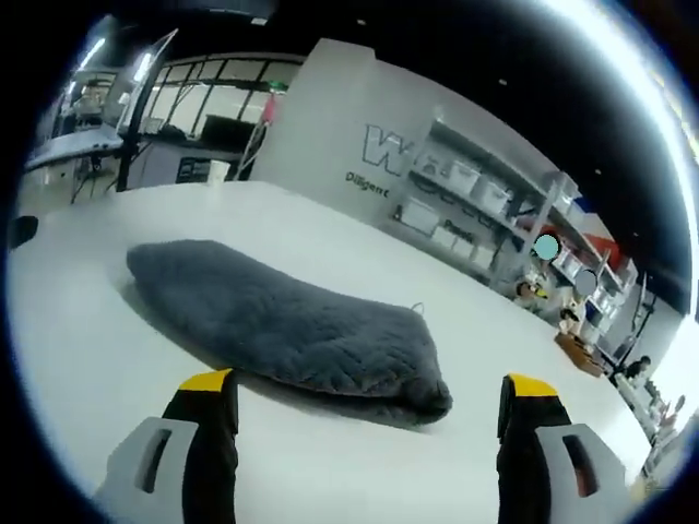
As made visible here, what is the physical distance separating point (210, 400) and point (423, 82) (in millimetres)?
3111

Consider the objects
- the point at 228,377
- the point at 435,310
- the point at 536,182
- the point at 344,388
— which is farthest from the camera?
the point at 536,182

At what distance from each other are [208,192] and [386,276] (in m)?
0.56

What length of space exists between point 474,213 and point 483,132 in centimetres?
104.5

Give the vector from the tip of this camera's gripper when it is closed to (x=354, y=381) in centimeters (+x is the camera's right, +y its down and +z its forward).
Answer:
(-1.7, 3.2, 4.4)

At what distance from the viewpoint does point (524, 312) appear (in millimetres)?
1040

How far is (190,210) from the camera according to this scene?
0.39 m

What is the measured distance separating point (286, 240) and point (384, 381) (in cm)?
38.9

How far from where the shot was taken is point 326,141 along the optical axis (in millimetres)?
2330

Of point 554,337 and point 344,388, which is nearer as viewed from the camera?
point 344,388

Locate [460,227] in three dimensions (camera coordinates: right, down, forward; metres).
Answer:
(1.178, -0.536, 2.581)

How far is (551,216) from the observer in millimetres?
2176

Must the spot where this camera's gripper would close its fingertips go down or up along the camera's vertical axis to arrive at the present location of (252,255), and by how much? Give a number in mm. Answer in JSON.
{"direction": "up", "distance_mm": 83}

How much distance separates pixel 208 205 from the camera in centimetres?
45.6

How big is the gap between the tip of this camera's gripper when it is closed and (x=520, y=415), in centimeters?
8.3

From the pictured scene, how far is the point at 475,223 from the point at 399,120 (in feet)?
4.98

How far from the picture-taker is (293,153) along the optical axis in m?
2.36

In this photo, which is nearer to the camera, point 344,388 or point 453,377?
point 344,388

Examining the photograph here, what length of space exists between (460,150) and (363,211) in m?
1.37

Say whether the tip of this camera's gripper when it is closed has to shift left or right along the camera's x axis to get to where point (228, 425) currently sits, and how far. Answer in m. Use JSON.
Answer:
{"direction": "left", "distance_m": 0.062}

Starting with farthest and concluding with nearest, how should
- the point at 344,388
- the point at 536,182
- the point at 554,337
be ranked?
the point at 536,182
the point at 554,337
the point at 344,388

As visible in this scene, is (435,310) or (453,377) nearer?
(453,377)

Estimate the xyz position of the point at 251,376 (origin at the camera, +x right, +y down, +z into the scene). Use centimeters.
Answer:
(-9.7, 9.1, 17.2)

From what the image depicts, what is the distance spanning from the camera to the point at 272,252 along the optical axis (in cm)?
40.1

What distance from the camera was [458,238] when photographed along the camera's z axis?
2.27 m

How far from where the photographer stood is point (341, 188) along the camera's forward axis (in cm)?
255.2

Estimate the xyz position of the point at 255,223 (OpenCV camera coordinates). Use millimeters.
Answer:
(-248, -113, 489)
